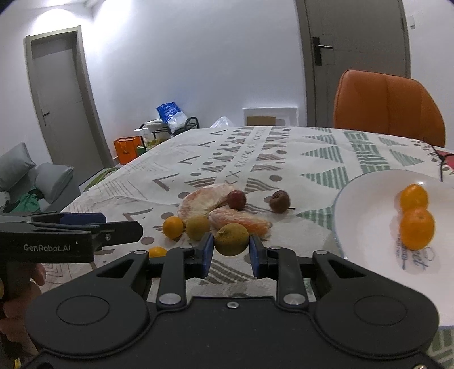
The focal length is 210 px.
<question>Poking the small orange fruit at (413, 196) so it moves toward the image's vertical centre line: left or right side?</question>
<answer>right</answer>
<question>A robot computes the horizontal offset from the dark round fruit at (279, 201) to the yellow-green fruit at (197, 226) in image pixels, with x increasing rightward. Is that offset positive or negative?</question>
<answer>negative</answer>
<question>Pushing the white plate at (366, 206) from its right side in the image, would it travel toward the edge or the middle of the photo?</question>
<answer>the middle</answer>
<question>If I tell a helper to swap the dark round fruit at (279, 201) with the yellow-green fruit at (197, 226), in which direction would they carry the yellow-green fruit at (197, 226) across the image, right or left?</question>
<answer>right</answer>
